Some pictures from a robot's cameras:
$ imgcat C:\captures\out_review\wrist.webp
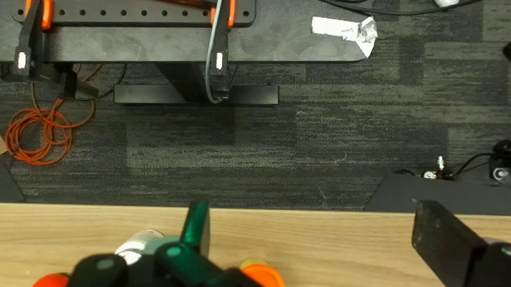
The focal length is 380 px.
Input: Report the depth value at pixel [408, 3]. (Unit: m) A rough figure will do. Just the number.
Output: 1.5
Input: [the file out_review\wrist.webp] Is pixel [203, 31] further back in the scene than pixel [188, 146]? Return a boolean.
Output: false
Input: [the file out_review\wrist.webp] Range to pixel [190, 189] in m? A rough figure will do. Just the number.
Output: 1.5
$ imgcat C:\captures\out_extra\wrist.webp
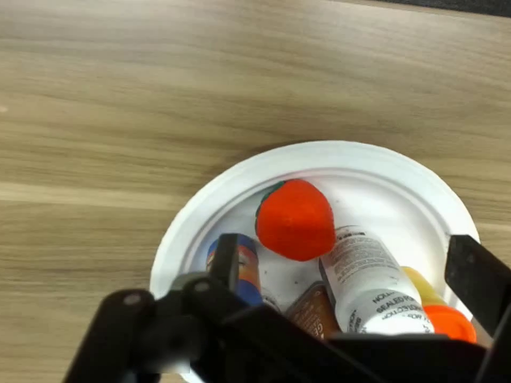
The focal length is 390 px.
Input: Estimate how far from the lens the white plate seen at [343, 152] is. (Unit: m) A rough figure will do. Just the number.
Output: 0.2
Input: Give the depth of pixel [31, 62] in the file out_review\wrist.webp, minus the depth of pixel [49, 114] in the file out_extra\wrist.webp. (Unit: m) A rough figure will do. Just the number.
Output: 0.2
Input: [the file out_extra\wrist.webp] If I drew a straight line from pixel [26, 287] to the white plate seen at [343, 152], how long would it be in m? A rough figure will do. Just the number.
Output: 0.2
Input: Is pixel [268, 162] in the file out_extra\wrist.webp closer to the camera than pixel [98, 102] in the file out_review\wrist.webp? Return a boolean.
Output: true
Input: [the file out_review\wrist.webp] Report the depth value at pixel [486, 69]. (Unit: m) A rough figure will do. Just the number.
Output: 1.6
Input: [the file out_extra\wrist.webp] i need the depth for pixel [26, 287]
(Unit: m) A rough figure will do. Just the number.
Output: 0.3
